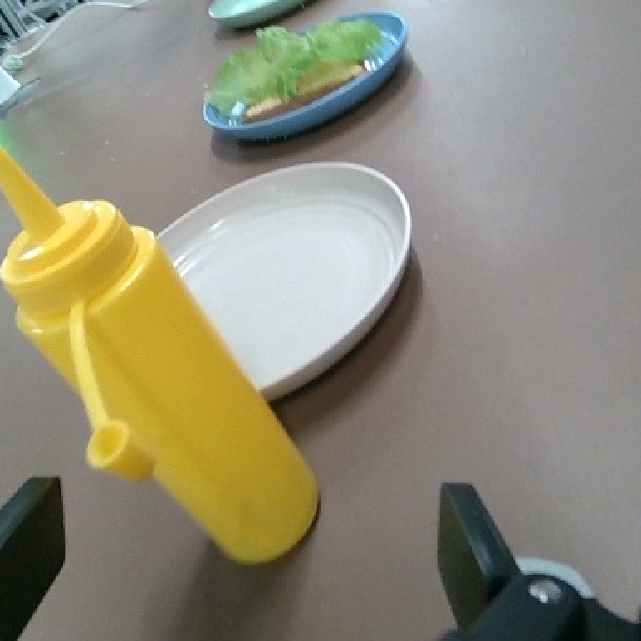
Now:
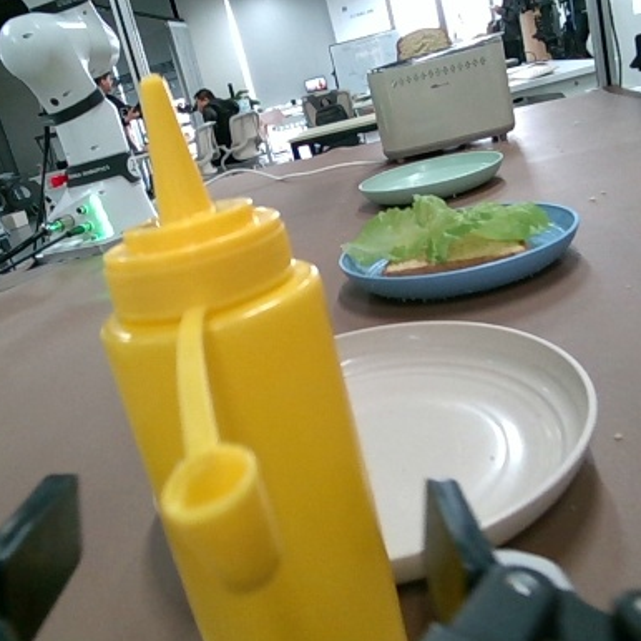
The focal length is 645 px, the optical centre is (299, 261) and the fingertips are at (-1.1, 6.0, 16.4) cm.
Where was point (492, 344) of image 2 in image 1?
[336, 180]
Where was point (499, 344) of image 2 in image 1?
[341, 180]
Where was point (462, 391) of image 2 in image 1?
[319, 224]
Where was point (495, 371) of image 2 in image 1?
[343, 201]
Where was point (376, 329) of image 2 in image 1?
[241, 185]
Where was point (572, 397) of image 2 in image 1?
[398, 217]
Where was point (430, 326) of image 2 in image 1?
[285, 174]
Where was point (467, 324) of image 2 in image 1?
[314, 166]
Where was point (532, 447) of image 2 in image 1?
[373, 262]
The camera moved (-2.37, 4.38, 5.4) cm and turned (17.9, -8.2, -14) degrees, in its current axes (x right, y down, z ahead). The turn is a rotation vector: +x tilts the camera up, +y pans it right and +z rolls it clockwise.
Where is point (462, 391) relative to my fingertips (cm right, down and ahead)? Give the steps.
In image 1: (319, 224)
Lens distortion: small
Corrected for the turn = (319, 224) rotated by (-17.9, 8.2, 14) degrees = (398, 447)
Parallax in x = 398 - 462 = -64 px
Pixels from centre = 398 - 299 = 99 px
Depth = (focal length * move right - pixels from centre * move ahead) / parallax = (645 * (-2.37) - 99 * 5.4) / (-64) = (-1528.65 - 534.6) / (-64) = -2063.25 / (-64) = 32.2 cm
Right of the camera = (x - centre x) * depth / focal length = (462 - 299) * 32.2 / 645 = 8.1 cm
Down from the camera = (y - centre y) * depth / focal length = (391 - 261) * 32.2 / 645 = 6.5 cm
Offset = (right, down, depth) - fingertips = (8.1, 6.5, 32.2) - (-1.1, 6.0, 16.4) = (9.2, 0.5, 15.8) cm
Is that point where the fingertips would close? no
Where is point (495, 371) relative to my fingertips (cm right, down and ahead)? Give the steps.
In image 1: (343, 201)
Lens distortion: small
Corrected for the turn = (343, 201) rotated by (-17.9, 8.2, 14) degrees = (428, 429)
Parallax in x = 428 - 495 = -67 px
Pixels from centre = 428 - 299 = 129 px
Depth = (focal length * move right - pixels from centre * move ahead) / parallax = (645 * (-2.37) - 129 * 5.4) / (-67) = (-1528.65 - 696.6) / (-67) = -2225.25 / (-67) = 33.2 cm
Right of the camera = (x - centre x) * depth / focal length = (495 - 299) * 33.2 / 645 = 10.1 cm
Down from the camera = (y - centre y) * depth / focal length = (371 - 261) * 33.2 / 645 = 5.7 cm
Offset = (right, down, depth) - fingertips = (10.1, 5.7, 33.2) - (-1.1, 6.0, 16.4) = (11.2, -0.3, 16.8) cm
Is that point where the fingertips would close? no
